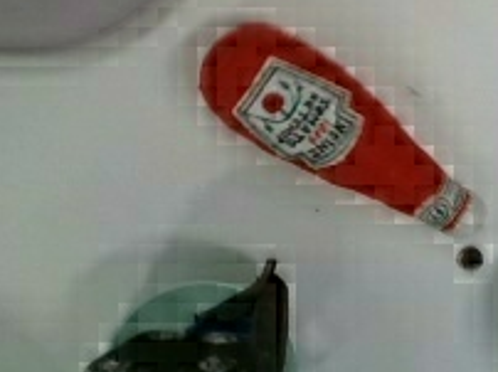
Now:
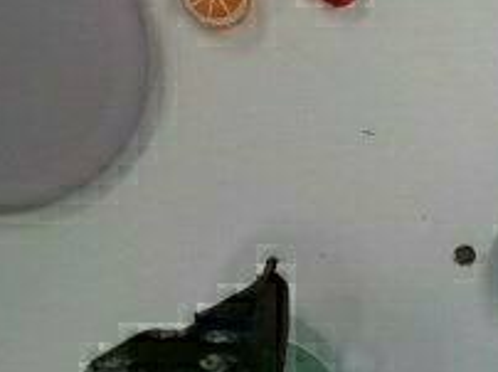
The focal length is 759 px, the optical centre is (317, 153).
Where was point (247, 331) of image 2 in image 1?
on the gripper
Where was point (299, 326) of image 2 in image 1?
hidden
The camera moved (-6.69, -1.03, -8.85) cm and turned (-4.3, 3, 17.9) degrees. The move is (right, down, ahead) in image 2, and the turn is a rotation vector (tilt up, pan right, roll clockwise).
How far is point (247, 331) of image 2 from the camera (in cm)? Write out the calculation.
Match in image 1: it moves with the camera, so can't triangulate
Depth: about 12.5 cm
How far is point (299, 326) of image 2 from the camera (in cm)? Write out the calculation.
Match in image 1: hidden, so can't triangulate
Depth: about 57.2 cm
